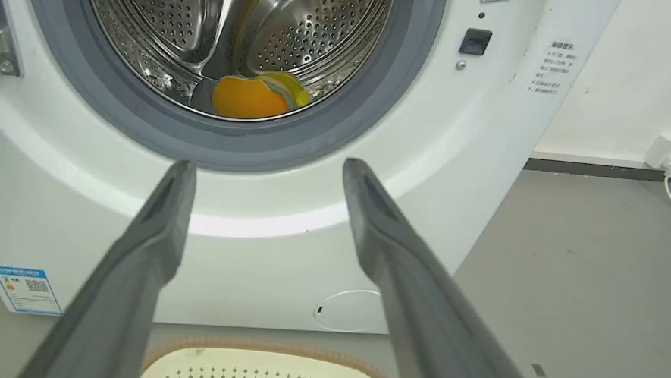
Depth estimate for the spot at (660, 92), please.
around 41in
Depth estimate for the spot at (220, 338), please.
around 16in
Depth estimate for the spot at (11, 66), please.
around 11in
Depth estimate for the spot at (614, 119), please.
around 42in
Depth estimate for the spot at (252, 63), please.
around 27in
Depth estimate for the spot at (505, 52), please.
around 13in
